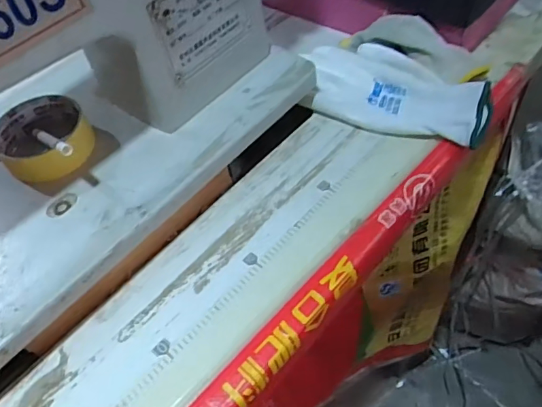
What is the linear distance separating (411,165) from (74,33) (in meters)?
0.304

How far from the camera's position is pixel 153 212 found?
0.395 m

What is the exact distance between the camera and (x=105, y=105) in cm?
48.7

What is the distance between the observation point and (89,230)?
38.8cm

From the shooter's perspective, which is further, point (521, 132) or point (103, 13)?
point (521, 132)

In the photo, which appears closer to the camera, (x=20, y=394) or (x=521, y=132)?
(x=20, y=394)

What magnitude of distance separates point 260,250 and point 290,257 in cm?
2.7

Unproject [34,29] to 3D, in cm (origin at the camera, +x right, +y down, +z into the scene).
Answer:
(-15.1, -11.1, 31.2)

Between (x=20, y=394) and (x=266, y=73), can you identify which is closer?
(x=20, y=394)

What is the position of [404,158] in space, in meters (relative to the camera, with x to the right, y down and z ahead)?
(0.127, -0.042, 0.467)

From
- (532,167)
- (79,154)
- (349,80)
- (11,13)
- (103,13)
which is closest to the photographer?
(11,13)

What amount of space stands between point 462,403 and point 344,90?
0.809m

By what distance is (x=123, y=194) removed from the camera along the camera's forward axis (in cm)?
40.5

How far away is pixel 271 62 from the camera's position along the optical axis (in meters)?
0.490

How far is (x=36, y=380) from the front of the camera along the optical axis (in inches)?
14.68

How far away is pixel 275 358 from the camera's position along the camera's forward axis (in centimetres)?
36.3

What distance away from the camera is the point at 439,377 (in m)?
1.060

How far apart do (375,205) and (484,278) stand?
18.88 inches

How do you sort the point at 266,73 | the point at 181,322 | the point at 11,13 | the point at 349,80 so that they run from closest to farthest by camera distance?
1. the point at 11,13
2. the point at 181,322
3. the point at 266,73
4. the point at 349,80

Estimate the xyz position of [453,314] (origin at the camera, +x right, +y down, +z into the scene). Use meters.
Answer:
(0.335, 0.203, 0.899)

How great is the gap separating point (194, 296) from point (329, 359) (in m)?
0.392

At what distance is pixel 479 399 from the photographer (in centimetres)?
103.9

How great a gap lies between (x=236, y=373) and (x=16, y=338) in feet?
0.510
